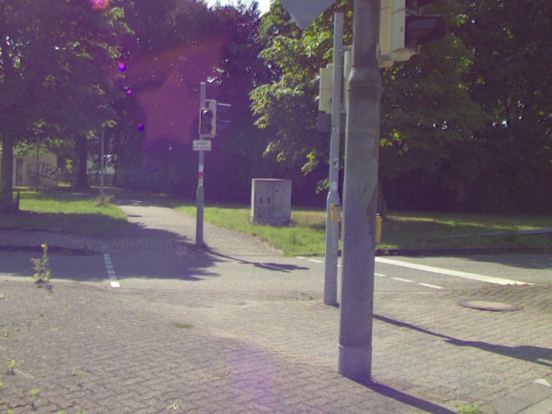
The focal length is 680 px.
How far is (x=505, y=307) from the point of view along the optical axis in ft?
29.0

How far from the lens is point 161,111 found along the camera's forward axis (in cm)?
3445

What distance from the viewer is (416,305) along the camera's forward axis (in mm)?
8864

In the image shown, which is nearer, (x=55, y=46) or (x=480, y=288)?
(x=480, y=288)

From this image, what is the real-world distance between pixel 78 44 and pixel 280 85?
6449 mm

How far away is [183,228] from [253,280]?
7771 millimetres

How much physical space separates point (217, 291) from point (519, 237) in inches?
412

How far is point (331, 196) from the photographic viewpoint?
33599 mm

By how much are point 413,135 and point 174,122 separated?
2323 cm

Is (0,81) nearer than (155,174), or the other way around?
(0,81)

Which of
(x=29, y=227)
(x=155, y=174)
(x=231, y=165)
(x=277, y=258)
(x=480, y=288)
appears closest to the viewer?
(x=480, y=288)

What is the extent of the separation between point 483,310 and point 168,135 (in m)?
27.6

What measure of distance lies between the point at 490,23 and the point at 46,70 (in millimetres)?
18175

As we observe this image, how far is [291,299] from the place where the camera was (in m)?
8.98

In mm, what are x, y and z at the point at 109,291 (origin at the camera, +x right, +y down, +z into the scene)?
(-2192, 1080, 8705)

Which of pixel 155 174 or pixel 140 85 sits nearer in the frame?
pixel 140 85

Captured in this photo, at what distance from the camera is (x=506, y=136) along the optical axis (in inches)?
1123

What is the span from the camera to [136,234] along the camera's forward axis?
664 inches

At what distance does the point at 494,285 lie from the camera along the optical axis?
10186 mm

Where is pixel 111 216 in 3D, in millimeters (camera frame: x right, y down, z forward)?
(-4820, 285, 19399)

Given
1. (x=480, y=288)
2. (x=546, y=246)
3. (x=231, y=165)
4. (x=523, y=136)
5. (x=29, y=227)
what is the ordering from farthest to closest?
(x=231, y=165) → (x=523, y=136) → (x=546, y=246) → (x=29, y=227) → (x=480, y=288)

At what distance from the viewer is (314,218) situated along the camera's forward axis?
71.3 feet

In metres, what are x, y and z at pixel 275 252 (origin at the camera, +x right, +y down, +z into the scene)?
(-0.06, 0.94, 14.78)
